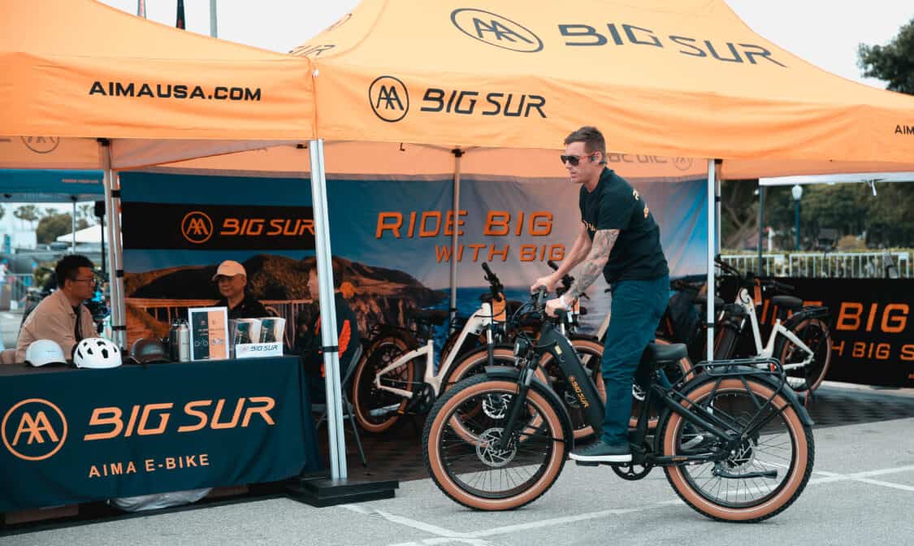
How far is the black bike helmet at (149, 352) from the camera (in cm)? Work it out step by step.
Opposite edges: (129, 353), (168, 349)
True size: about 21.3 cm
Size in the image = sqrt((168 - 129)^2 + (353 - 349)^2) = 39 px
Focal length: about 1050 px
Distance from the camera = focal length * true size / size in the image = 1050 * 21.3 / 39 = 573.5 cm
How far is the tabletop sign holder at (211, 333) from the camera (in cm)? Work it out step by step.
Opposite edges: (208, 307), (208, 360)
True size: about 29.8 cm
Size in the image = 360 - 307 = 53 px
Distance from the camera = focal length * true size / size in the image = 1050 * 29.8 / 53 = 590.4 cm
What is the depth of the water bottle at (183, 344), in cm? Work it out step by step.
Opposite edges: (183, 322), (184, 362)
True size: about 22.3 cm
Size in the image = sqrt((184 - 183)^2 + (362 - 322)^2) = 40 px
Distance from the camera = focal length * true size / size in the image = 1050 * 22.3 / 40 = 585.4 cm
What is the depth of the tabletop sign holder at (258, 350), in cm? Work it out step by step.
Opposite edges: (233, 351), (283, 349)
True size: about 28.8 cm
Size in the image = sqrt((283 - 233)^2 + (351 - 349)^2) = 50 px
Distance from the camera = focal length * true size / size in the image = 1050 * 28.8 / 50 = 604.8 cm
